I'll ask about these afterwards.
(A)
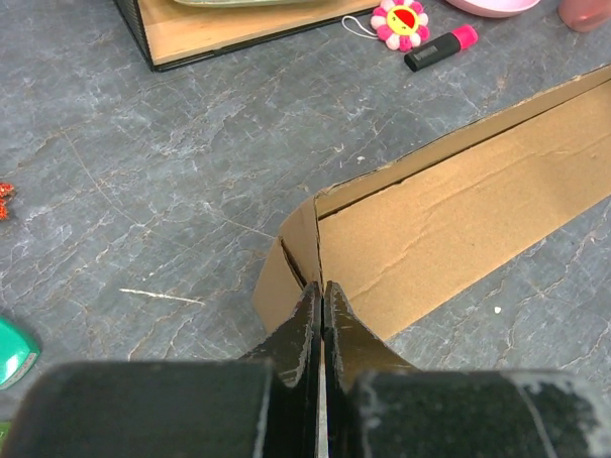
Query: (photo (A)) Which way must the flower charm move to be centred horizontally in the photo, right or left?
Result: left
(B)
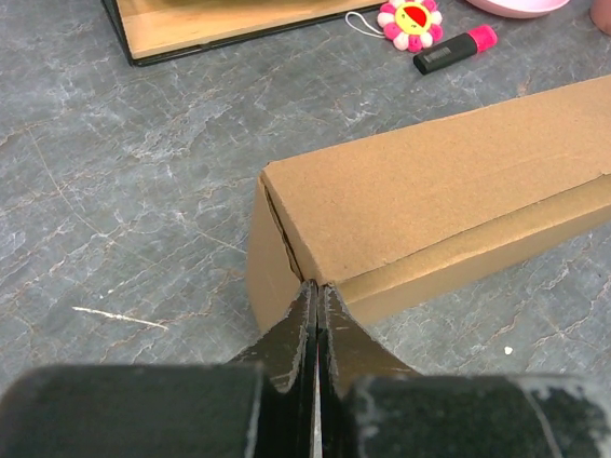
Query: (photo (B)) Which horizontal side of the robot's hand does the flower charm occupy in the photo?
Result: right
